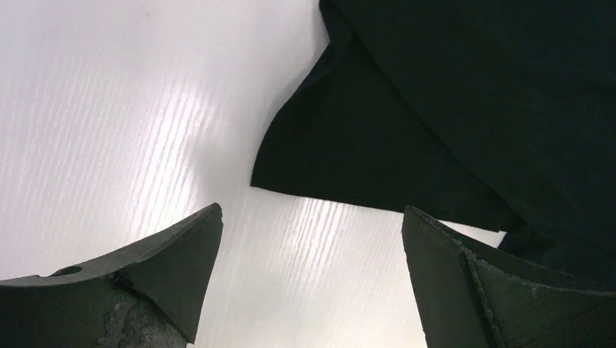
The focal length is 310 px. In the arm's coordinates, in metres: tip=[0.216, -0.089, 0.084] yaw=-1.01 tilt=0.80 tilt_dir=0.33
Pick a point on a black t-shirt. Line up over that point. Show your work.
Black t-shirt: at (472, 87)
Going straight down, the gripper lands at: (286, 189)
Gap right in the picture: about 0.143 m
Gap up in the picture: about 0.078 m
Picture right, in the arm's axes = (cos(yaw), sin(yaw)) = (cos(-1.01), sin(-1.01)) = (0.532, -0.847)
Picture up, in the arm's axes = (-sin(yaw), cos(yaw)) = (0.847, 0.532)
Move = gap right * picture right + gap up * picture up = 0.143 * (0.532, -0.847) + 0.078 * (0.847, 0.532) = (0.142, -0.080) m
New position = tip + move = (0.216, -0.089) + (0.142, -0.080) = (0.358, -0.169) m
Length of the move = sqrt(0.142^2 + (-0.080)^2) = 0.163 m
Lined up already (within 0.02 m)? 0.163 >= 0.02, so no
